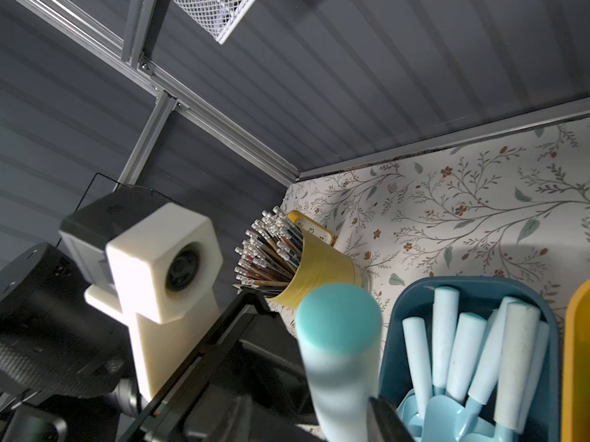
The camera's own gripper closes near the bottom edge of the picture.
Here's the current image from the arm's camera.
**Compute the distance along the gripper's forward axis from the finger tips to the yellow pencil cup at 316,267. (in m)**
Close to 0.299 m.

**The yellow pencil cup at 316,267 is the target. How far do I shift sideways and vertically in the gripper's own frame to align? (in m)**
Move the gripper 0.004 m right and 0.122 m down.

